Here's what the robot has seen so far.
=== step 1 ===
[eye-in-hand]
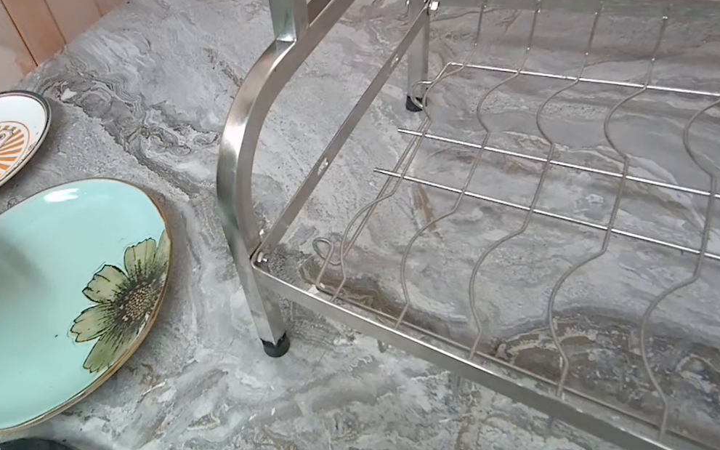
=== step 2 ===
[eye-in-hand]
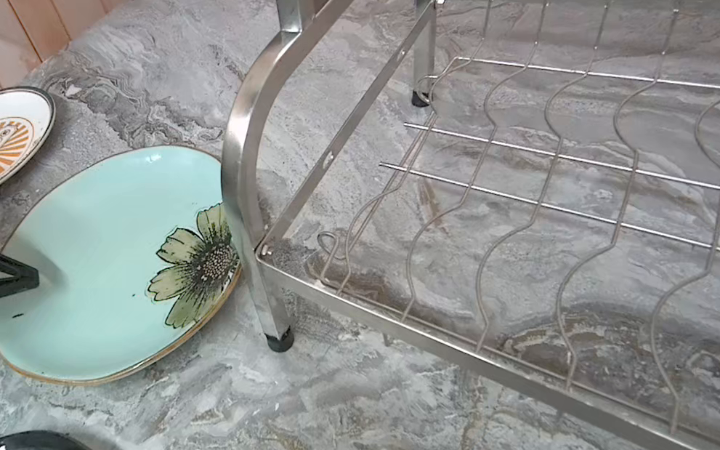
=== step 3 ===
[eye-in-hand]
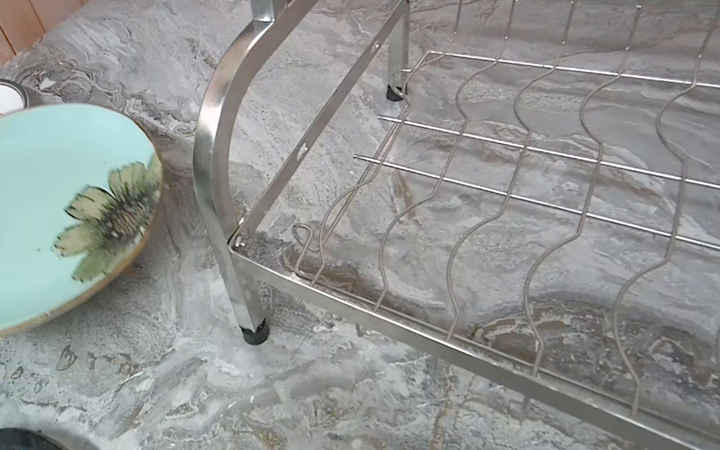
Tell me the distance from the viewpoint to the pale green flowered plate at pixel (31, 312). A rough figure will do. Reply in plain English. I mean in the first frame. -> It's 31 cm away.
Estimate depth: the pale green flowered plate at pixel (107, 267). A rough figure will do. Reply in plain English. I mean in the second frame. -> It's 33 cm away.
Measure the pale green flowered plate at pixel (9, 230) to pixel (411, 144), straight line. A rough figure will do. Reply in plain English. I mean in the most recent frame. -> ~30 cm
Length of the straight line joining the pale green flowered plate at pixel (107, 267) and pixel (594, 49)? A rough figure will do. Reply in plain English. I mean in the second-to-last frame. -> That's roughly 41 cm.
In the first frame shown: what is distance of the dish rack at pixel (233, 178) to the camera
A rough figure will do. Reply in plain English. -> About 20 cm.
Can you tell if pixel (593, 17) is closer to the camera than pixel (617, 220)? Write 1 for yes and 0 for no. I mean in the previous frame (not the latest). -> 0
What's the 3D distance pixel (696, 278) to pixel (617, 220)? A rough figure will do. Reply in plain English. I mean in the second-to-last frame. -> ~4 cm
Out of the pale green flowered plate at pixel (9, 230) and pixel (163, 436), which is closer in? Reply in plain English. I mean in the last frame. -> The nearer one is pixel (163, 436).
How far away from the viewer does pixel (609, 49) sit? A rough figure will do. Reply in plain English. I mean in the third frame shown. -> Depth: 44 cm.
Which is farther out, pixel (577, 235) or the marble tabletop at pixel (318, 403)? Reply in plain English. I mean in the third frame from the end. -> It would be pixel (577, 235).
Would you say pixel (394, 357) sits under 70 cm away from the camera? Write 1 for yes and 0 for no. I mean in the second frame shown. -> 1
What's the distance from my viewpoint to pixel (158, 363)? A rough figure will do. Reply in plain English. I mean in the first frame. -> Maybe 29 cm.
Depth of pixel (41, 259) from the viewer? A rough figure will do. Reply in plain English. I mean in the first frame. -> Its depth is about 33 cm.
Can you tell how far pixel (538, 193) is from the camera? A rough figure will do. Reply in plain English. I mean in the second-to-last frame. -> That's 36 cm.
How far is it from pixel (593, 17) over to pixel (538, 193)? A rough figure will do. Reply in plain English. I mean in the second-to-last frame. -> 20 cm
